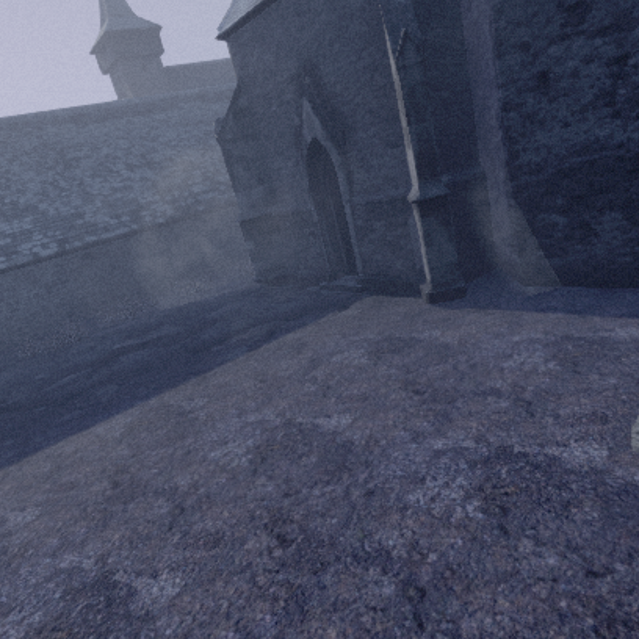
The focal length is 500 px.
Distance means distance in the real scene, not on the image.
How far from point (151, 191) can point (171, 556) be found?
21123 mm

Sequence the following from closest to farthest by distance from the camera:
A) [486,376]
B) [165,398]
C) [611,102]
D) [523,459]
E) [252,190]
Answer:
[523,459], [486,376], [611,102], [165,398], [252,190]

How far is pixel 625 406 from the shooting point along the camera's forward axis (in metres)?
5.94

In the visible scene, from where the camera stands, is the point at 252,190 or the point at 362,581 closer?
the point at 362,581

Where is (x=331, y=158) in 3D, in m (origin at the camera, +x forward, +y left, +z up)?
(14.38, -0.34, 4.40)

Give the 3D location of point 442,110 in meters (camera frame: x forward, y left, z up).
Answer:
(11.88, -2.82, 4.71)

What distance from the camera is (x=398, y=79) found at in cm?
1042

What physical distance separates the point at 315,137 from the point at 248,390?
7610 mm

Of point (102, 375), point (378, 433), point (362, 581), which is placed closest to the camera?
point (362, 581)

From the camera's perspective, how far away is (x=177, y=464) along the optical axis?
7.37 metres

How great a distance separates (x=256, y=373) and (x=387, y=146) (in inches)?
246

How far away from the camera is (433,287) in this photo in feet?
37.0

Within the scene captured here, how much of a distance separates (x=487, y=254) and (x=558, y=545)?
31.8 ft

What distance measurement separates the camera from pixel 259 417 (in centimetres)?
819

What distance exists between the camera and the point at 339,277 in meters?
15.6

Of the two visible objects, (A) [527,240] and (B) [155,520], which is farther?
(A) [527,240]

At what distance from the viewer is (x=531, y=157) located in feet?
33.0

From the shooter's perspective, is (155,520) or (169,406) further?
(169,406)

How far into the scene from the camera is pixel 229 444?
7569mm

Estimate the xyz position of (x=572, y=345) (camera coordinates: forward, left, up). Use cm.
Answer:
(783, -398, -43)

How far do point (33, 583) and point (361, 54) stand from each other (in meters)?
11.8

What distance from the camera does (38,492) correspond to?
7624mm

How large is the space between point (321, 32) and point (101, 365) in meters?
10.2
